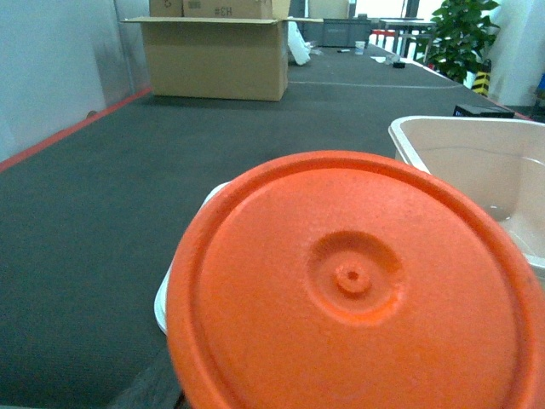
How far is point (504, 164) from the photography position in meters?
0.50

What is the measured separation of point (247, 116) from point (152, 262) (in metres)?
0.68

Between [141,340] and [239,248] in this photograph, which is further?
[141,340]

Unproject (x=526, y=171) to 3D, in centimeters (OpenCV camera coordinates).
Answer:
(35.5, -6.0, 48.5)

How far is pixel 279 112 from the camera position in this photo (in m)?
1.07

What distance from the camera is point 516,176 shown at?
1.630ft

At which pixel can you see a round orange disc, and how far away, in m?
(358, 290), 0.074 m

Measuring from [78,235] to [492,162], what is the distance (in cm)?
61.5

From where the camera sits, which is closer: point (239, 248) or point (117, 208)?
point (239, 248)

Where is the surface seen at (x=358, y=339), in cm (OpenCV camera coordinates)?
(1.6, 2.6, 7.0)

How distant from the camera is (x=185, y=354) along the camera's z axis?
6.7cm

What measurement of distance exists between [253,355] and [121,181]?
65.8cm

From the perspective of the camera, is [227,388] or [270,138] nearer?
[227,388]

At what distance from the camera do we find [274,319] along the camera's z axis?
0.07m

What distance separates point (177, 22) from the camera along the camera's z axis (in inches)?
40.93

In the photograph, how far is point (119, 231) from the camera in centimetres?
50.6

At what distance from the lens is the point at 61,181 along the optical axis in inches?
25.50

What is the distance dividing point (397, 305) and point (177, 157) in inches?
29.08
